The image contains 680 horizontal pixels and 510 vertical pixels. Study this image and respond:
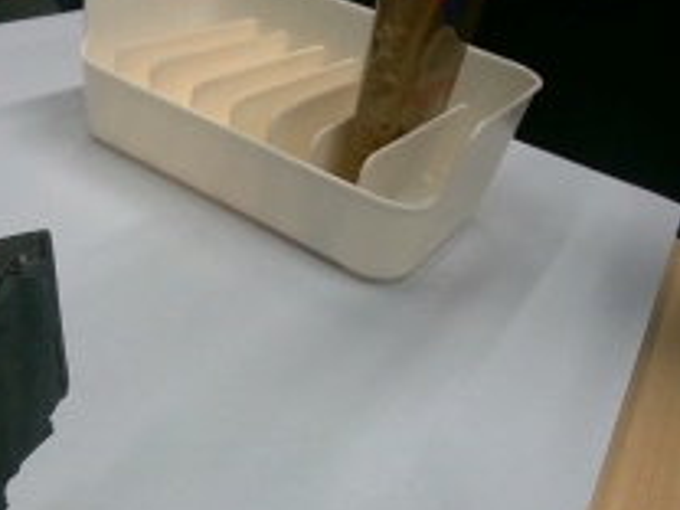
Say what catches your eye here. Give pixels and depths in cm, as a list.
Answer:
- brown snack packet (433,1): 32.3 cm

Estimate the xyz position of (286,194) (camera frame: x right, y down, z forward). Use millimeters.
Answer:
(-26, -30, 346)

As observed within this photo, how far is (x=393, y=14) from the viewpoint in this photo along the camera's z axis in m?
0.330

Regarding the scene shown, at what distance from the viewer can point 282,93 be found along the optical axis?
38.1cm

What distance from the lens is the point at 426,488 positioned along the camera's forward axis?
255 mm

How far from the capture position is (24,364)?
8.0 centimetres

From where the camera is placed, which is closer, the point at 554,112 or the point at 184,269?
the point at 184,269

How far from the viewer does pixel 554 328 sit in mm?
357

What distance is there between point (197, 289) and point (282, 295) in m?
0.039

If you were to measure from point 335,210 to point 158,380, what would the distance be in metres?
0.115

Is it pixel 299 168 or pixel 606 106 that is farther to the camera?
pixel 606 106

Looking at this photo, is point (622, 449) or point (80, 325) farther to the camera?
point (622, 449)

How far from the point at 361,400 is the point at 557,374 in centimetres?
10.0

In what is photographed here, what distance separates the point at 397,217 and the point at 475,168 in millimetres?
57

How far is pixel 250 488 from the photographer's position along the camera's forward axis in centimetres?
23.9

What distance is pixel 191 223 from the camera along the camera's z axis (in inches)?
14.35

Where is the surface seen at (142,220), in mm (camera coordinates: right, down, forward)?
(-99, -17, 357)

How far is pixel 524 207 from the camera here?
0.463 meters
